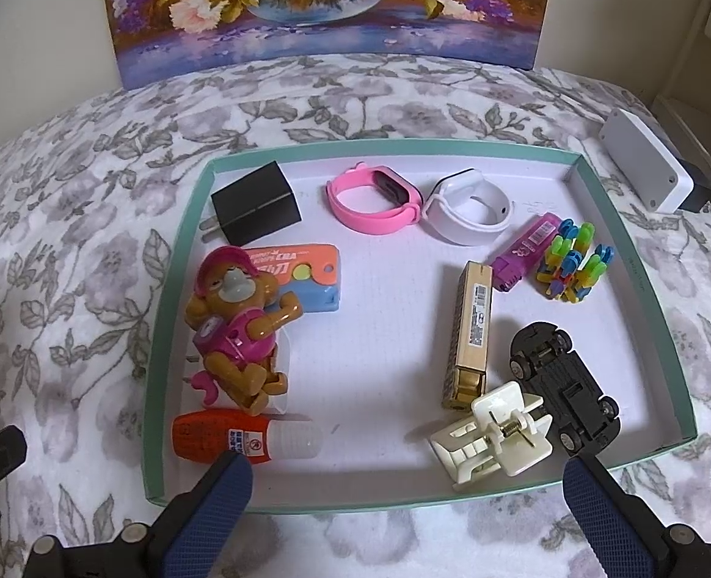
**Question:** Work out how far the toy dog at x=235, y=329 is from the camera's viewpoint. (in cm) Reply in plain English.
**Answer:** In this image, the depth of the toy dog at x=235, y=329 is roughly 15.7 centimeters.

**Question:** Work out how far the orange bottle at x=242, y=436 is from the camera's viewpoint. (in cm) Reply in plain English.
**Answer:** In this image, the depth of the orange bottle at x=242, y=436 is roughly 16.2 centimeters.

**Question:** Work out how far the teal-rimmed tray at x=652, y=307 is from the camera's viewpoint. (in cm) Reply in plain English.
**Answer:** In this image, the depth of the teal-rimmed tray at x=652, y=307 is roughly 18.3 centimeters.

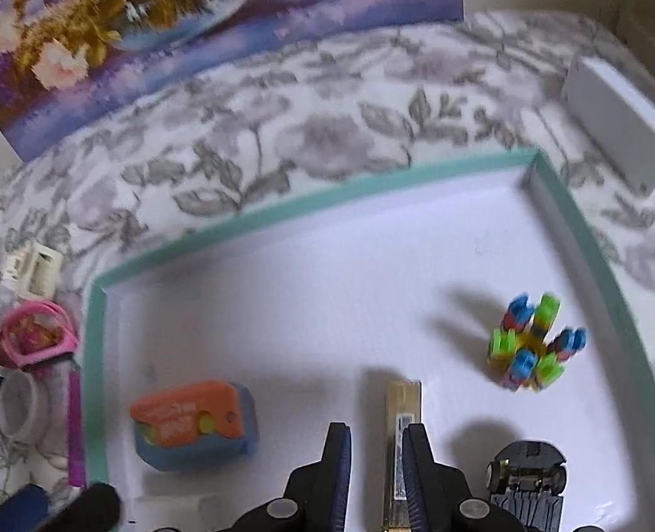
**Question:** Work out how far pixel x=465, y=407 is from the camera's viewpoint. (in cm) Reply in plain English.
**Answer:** In this image, the depth of pixel x=465, y=407 is roughly 17.0 centimeters.

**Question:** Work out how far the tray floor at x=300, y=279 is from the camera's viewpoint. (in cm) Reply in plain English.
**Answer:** In this image, the depth of the tray floor at x=300, y=279 is roughly 22.4 centimeters.

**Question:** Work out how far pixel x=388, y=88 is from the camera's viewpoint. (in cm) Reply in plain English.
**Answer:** In this image, the depth of pixel x=388, y=88 is roughly 28.9 centimeters.

